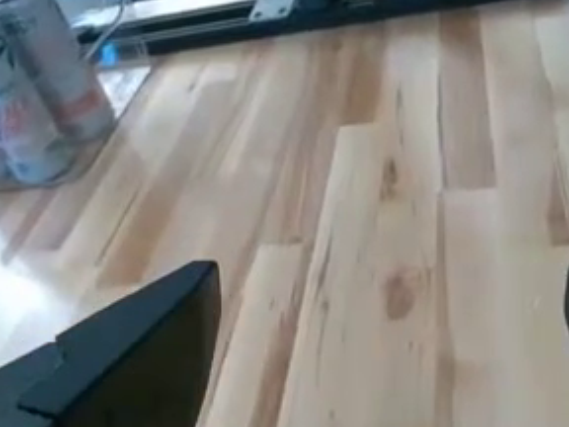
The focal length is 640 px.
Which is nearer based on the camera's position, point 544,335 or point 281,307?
point 544,335

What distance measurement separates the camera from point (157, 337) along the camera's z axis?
0.266 ft

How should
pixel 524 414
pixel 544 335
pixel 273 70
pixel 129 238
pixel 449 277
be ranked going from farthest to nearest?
pixel 273 70 → pixel 129 238 → pixel 449 277 → pixel 544 335 → pixel 524 414

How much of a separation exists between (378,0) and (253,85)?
0.571ft

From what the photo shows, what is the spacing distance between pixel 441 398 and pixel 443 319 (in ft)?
0.178

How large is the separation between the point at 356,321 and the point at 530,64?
1.035 ft

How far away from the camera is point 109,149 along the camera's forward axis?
0.663 metres

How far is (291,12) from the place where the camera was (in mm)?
741

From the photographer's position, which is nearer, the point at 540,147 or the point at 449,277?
the point at 449,277

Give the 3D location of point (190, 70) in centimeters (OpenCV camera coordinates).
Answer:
(-10.7, -16.6, 74.7)

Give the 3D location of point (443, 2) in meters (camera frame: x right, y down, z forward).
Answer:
(0.178, -0.235, 0.690)

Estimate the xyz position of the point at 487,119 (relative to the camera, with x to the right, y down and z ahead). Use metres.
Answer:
(0.171, -0.079, 0.523)

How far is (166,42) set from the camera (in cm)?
79.6

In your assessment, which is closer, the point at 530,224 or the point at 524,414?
the point at 524,414

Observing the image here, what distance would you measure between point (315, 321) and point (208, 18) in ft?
1.698

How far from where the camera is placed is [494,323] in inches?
14.78

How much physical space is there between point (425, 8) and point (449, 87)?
0.170 meters

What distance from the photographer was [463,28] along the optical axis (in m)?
0.648

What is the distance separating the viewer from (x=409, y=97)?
0.580 metres

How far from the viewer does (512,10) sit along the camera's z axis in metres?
0.647

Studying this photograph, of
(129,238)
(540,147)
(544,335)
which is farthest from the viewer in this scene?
(129,238)

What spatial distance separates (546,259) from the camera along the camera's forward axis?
398 millimetres

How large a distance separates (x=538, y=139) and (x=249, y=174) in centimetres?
24.2
